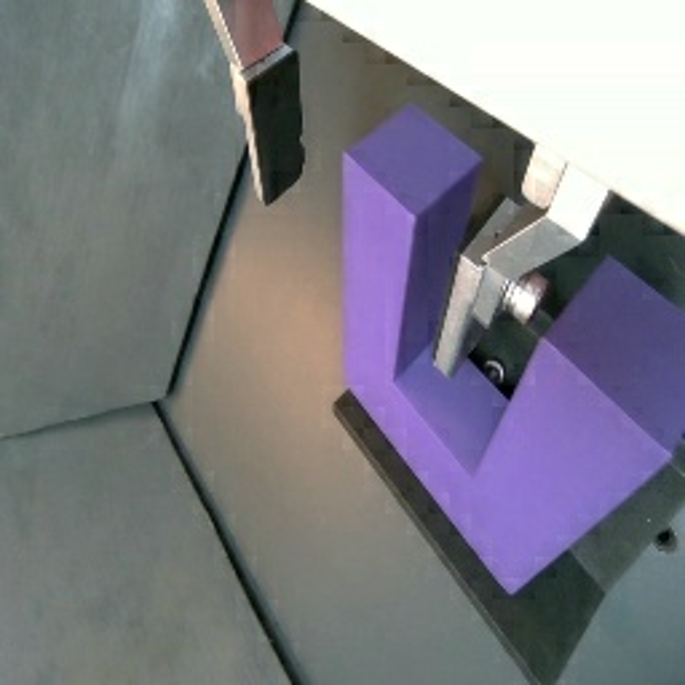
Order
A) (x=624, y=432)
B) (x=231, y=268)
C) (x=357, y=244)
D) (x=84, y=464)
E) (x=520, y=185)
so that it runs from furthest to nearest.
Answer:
(x=84, y=464), (x=231, y=268), (x=520, y=185), (x=357, y=244), (x=624, y=432)

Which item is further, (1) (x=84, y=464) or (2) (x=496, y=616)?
(1) (x=84, y=464)

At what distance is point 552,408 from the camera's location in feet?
0.334

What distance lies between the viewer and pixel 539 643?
15.6cm

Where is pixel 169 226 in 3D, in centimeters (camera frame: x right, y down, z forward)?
(-11.7, -6.2, 29.6)

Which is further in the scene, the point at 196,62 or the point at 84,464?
the point at 84,464

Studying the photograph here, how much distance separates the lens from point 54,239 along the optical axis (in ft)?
0.974

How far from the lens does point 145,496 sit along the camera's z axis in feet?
1.066

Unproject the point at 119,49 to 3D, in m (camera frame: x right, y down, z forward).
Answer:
(-0.134, -0.137, 0.257)

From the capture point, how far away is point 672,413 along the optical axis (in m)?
0.087

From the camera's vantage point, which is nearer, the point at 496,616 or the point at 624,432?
the point at 624,432

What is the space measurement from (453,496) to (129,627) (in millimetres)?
246

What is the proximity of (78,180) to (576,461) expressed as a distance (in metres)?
0.315

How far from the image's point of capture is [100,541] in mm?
312

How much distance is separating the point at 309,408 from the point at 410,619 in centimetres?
10.6

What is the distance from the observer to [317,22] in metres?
0.249

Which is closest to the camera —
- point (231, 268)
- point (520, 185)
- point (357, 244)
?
point (357, 244)

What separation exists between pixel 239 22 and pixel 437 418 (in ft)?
0.395

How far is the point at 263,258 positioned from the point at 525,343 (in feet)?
0.559

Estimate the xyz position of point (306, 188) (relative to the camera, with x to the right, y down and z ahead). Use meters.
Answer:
(-0.018, -0.071, 0.257)

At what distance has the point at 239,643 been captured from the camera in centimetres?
27.7

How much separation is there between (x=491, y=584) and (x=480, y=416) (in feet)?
0.171

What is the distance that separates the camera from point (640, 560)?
0.533ft
